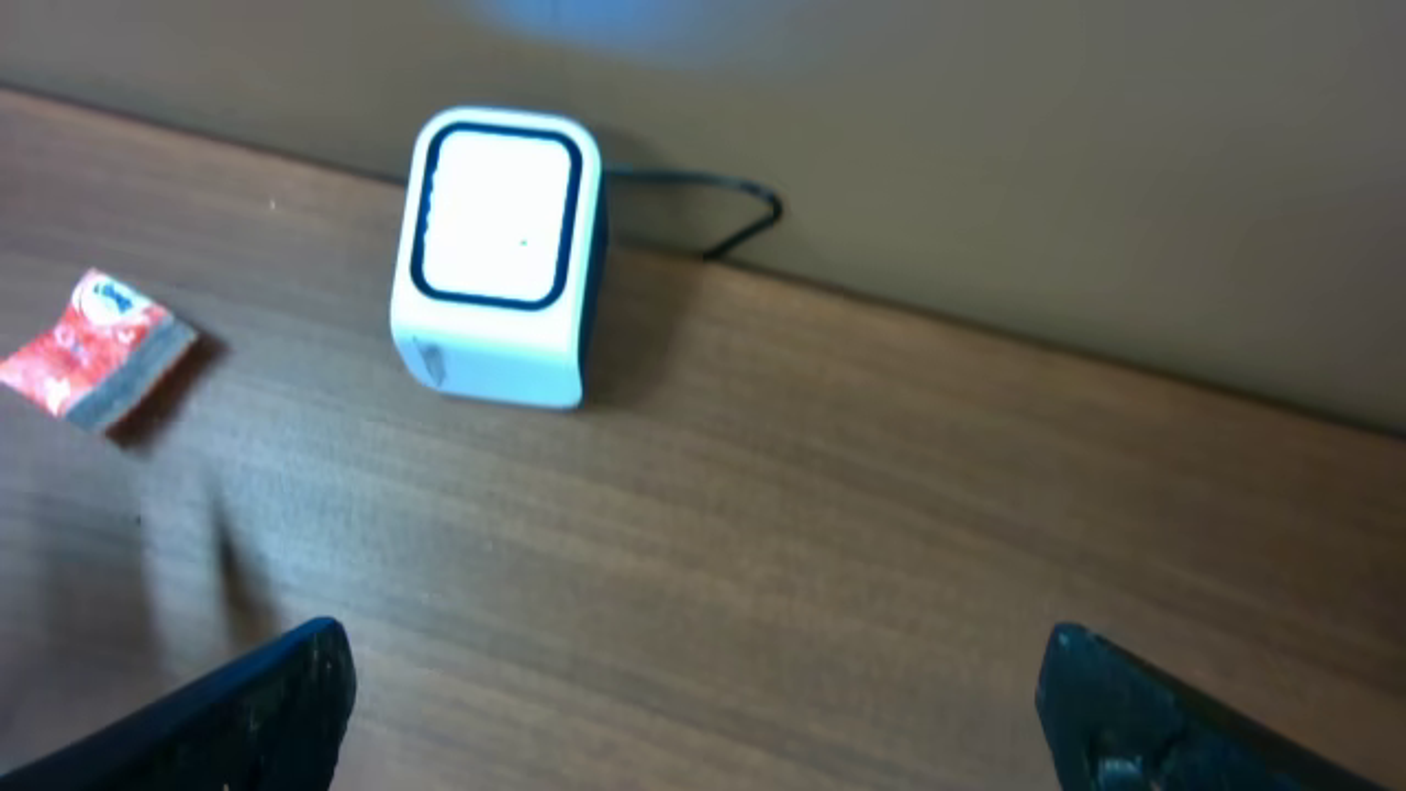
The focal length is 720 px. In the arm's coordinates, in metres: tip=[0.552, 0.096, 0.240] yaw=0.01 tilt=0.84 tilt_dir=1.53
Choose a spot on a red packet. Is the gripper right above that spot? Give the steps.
Red packet: at (95, 363)
Spot straight below the gripper: (669, 687)
Gap right in the image ~ -0.283 m
Gap up in the image ~ 0.142 m
Image right, in the arm's axes = (cos(yaw), sin(yaw)) = (cos(0.01), sin(0.01)) = (1.000, 0.010)
Image up, in the arm's axes = (-sin(yaw), cos(yaw)) = (-0.010, 1.000)
Move = gap right * image right + gap up * image up = -0.283 * (1.000, 0.010) + 0.142 * (-0.010, 1.000) = (-0.284, 0.139) m
Goal = tip + move = (0.552, 0.096) + (-0.284, 0.139) = (0.268, 0.235) m
Length of the move = sqrt((-0.284)**2 + 0.139**2) = 0.316 m
Lined up (within 0.02 m)? 0.316 >= 0.02, so no
